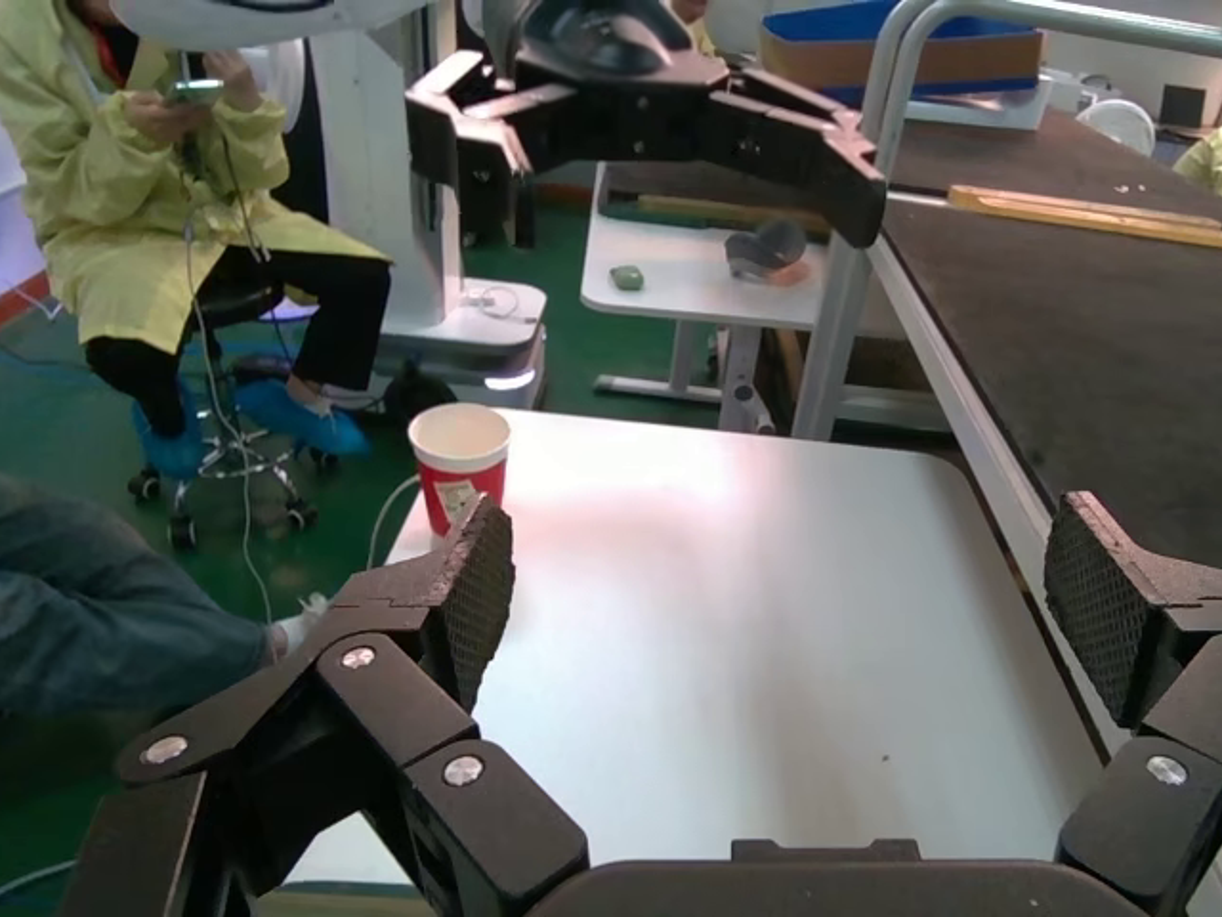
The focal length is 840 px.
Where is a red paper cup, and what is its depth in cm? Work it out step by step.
Position in the image: (461, 430)
Endpoints: (421, 477), (506, 456)
Apparent span = √((506 - 421)² + (477 - 456)²) = 88 px
True span ≈ 7.3 cm
Depth = focal length × true span / apparent span = 840 × 7.3 / 88 = 69.7 cm
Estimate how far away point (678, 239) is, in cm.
157.1
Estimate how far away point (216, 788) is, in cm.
8.5
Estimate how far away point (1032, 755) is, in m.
0.617
